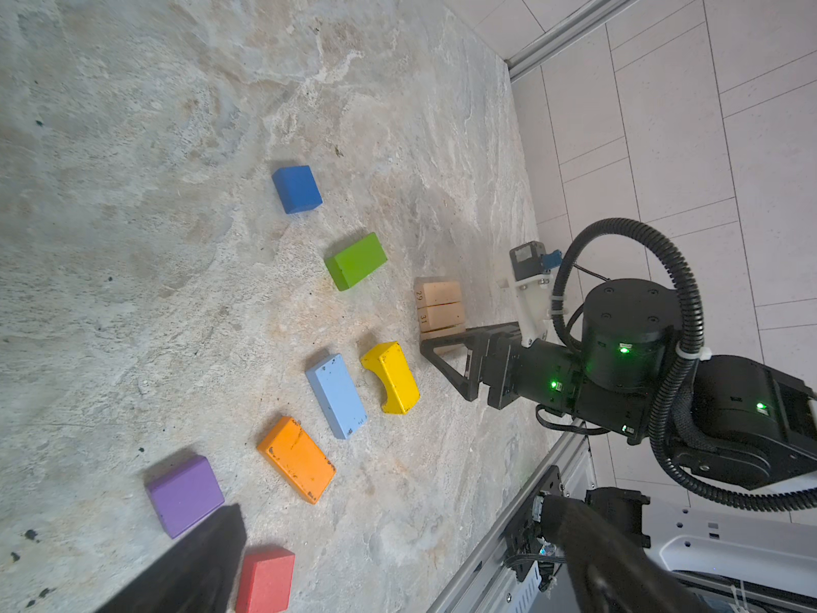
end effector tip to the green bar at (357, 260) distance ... 24.8 centimeters
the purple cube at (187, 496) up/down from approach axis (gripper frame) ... down by 7.9 centimeters
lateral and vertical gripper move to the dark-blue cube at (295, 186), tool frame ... left by 8.3 centimeters and up by 5.9 centimeters
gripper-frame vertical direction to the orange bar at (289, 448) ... down
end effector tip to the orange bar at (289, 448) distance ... 17.4 centimeters
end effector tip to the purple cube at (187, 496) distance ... 16.1 centimeters
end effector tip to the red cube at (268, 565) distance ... 18.2 centimeters
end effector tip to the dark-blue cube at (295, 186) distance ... 25.4 centimeters
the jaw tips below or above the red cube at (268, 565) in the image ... above
